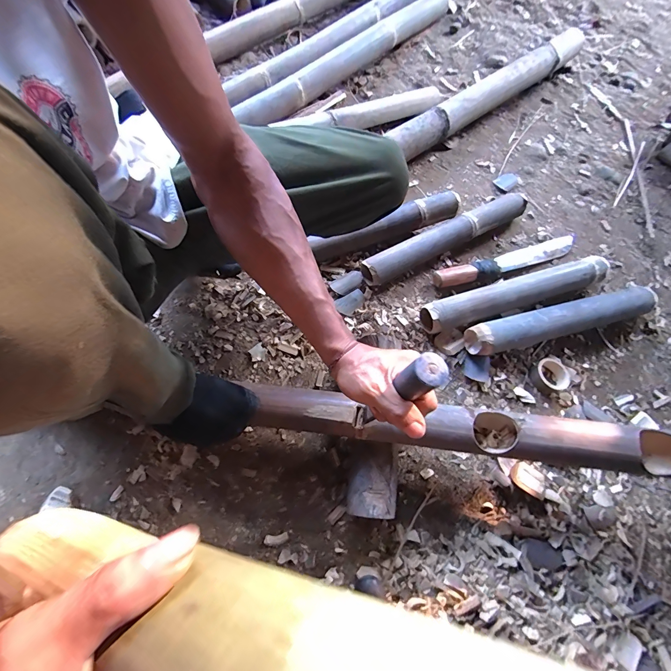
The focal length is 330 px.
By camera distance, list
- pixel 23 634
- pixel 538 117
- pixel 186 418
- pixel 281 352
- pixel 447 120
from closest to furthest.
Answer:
pixel 23 634
pixel 186 418
pixel 281 352
pixel 447 120
pixel 538 117

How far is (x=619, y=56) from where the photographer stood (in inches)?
39.03

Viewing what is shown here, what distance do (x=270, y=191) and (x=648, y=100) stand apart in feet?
4.096

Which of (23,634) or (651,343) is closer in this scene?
(23,634)

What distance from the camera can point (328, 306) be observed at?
331 mm

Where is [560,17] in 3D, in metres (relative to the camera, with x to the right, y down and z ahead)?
(0.711, -1.006, 1.045)

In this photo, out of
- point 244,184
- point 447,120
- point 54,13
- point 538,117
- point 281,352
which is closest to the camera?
point 54,13

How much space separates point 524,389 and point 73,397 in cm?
62.2

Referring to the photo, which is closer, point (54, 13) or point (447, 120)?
point (54, 13)

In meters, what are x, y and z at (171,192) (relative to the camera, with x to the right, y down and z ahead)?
(-0.174, -0.152, 0.351)

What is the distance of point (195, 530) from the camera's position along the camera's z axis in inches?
5.62

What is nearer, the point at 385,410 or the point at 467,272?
the point at 385,410

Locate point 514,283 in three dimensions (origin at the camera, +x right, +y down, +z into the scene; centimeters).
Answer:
(33.4, -9.7, 61.7)

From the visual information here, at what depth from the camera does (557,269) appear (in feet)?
2.111

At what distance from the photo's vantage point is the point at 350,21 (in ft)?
2.885

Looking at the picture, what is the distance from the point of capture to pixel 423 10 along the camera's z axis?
957 millimetres

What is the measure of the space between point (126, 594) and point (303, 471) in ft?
1.339

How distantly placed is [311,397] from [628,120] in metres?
1.136

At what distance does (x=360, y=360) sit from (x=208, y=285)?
428 mm

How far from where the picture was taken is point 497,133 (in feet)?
2.802

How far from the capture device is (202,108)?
0.256 m

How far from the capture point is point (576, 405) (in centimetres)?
57.9

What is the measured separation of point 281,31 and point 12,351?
1.183m
